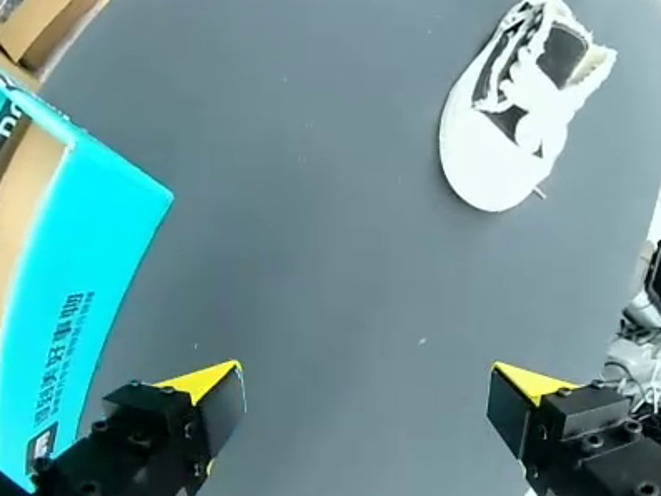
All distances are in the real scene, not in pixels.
### I'm wondering how far pixel column 100, row 237 is from pixel column 164, row 218. A rough figure will do. Tell me briefly.
About 3 inches, straight-line.

### What's the range from the camera to pixel column 643, row 405? A rough figure will do. Tell me briefly.
29 inches, roughly.

### Need the closer of pixel column 578, row 85 and pixel column 495, row 27 to the camera. Answer in a sentence.
The closer one is pixel column 578, row 85.

### Camera distance of pixel column 100, row 237? A rough figure will do. Answer in a sentence.
That's 7 inches.

### From this vantage point, how far off is pixel column 185, row 401? A rough figure will do. Tell me briefly.
3 inches or so.

### Can you tell how far pixel column 653, row 253 is from the camera? A rough figure will do. Answer in a sentence.
It's about 31 inches away.

